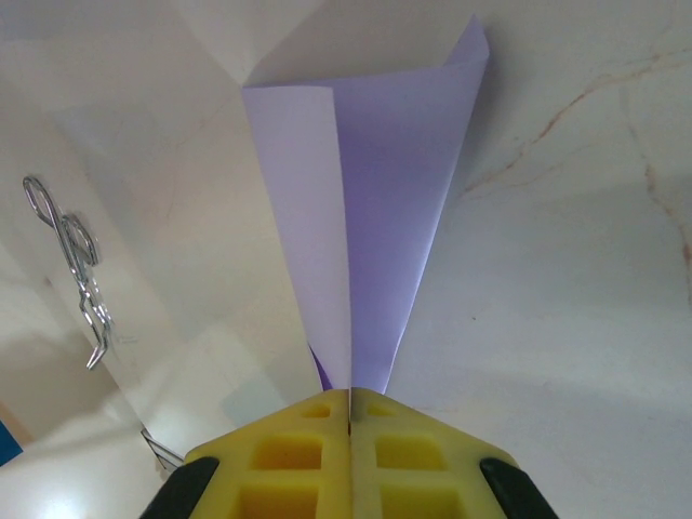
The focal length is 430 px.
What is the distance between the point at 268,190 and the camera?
0.495 feet

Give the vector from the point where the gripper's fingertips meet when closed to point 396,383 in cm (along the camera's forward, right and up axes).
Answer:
(6.3, 1.8, -1.2)

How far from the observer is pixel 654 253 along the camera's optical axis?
3.19 inches

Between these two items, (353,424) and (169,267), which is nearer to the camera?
(353,424)

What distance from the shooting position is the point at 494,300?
0.110 meters

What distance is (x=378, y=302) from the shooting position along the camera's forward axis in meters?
0.125

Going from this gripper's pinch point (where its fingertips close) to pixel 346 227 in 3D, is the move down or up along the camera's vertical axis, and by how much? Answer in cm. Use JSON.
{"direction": "up", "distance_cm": 4.2}

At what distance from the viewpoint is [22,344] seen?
57.0 centimetres

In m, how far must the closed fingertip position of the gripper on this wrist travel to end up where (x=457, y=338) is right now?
0.046

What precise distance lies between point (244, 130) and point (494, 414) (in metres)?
0.123

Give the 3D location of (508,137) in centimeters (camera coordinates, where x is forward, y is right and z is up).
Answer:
(8.9, 3.5, 2.6)

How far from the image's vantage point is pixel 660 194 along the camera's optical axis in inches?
2.99

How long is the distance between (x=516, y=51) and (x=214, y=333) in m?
0.224

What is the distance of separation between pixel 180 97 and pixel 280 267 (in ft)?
0.249

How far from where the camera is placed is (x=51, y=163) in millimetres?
315

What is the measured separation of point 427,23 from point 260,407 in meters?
0.235

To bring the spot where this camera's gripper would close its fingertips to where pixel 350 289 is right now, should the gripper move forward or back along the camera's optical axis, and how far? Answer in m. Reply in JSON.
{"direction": "forward", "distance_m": 0.031}

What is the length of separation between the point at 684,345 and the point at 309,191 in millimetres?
97

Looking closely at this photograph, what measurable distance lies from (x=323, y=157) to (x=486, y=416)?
0.094 m

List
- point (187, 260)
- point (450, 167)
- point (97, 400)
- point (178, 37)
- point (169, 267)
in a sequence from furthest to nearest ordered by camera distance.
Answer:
point (97, 400), point (169, 267), point (187, 260), point (178, 37), point (450, 167)

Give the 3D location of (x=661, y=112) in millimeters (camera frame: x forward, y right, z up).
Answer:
(71, 53, 25)

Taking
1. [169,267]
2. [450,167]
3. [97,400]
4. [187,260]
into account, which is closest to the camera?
[450,167]

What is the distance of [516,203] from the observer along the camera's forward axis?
0.095 m

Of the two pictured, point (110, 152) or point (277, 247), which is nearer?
point (277, 247)

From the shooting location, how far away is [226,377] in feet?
0.913

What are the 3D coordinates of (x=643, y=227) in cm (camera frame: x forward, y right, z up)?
(8.0, 5.7, 0.6)

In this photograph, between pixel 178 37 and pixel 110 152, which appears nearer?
pixel 178 37
